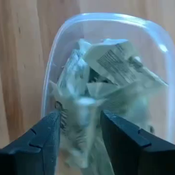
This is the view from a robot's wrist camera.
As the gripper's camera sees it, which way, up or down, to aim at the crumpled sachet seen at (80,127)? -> down
